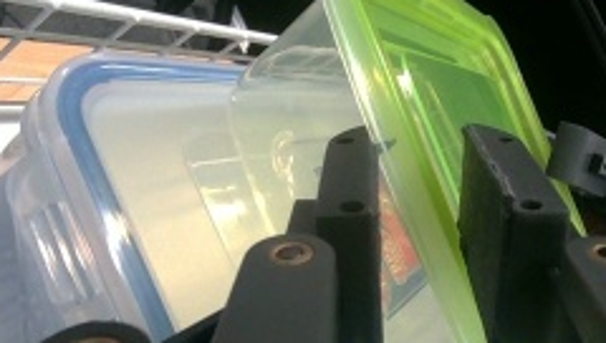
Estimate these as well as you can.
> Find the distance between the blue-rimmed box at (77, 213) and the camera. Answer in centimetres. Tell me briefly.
The depth of the blue-rimmed box at (77, 213) is 11.3 centimetres.
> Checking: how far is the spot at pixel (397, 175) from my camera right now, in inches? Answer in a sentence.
The spot at pixel (397, 175) lies at roughly 4.2 inches from the camera.
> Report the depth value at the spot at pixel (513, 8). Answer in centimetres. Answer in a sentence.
The z-distance from the camera to the spot at pixel (513, 8) is 113.4 centimetres.
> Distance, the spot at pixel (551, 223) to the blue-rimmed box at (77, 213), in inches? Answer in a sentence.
The blue-rimmed box at (77, 213) lies at a distance from the spot at pixel (551, 223) of about 3.5 inches.
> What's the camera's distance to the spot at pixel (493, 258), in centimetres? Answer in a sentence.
The distance from the camera to the spot at pixel (493, 258) is 7.9 centimetres.
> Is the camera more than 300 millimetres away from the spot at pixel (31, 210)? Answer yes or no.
No
